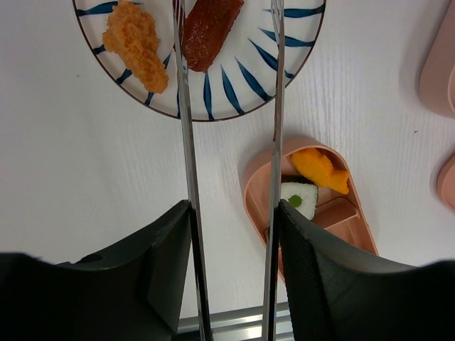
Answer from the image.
The rice roll near [299, 195] — how far ahead of the fingertips along the approach axis? Answer: 0.078 m.
Compute the lateral displacement of the rice roll near [299, 195] from the center of the fingertips. Answer: Right by 0.066 m.
fingertips to the striped plate near [237, 84], forward component along the approach axis only? Answer: 0.142 m.
What lateral offset do the fingertips have to make up to be aligned with the striped plate near [237, 84]? Answer: Right by 0.004 m.
